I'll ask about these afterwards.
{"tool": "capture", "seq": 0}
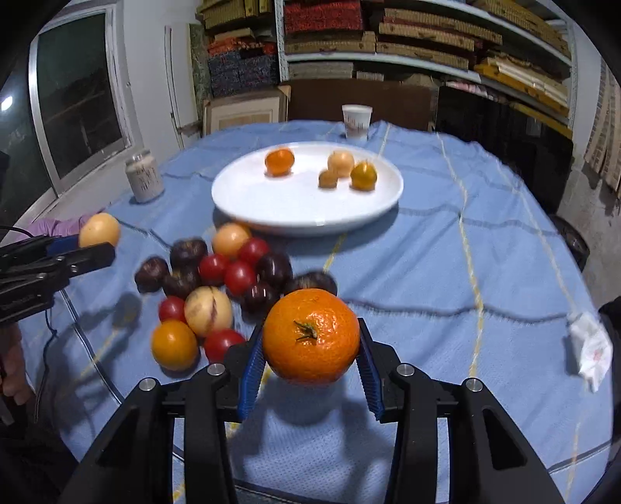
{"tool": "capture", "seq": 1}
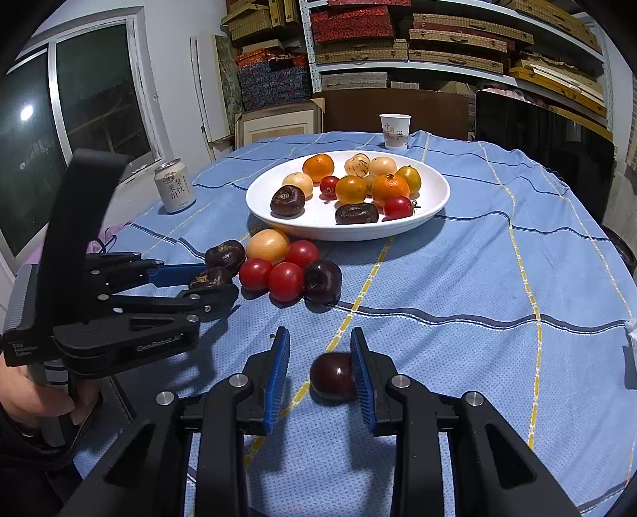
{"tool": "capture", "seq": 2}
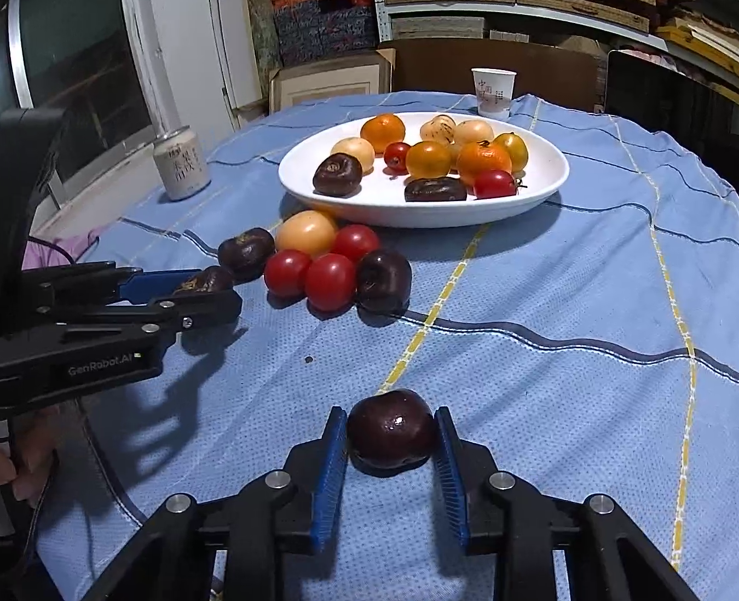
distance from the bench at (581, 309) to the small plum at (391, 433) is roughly five inches
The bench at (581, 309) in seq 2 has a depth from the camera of six inches.
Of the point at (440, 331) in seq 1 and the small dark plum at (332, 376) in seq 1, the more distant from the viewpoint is the point at (440, 331) in seq 1.
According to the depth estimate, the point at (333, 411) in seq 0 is five inches from the camera.
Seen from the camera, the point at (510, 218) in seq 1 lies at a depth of ten inches.
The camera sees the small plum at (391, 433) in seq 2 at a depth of four inches.
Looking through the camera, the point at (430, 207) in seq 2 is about seven inches away.
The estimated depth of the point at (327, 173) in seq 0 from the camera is twelve inches.
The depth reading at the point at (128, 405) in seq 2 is six inches.
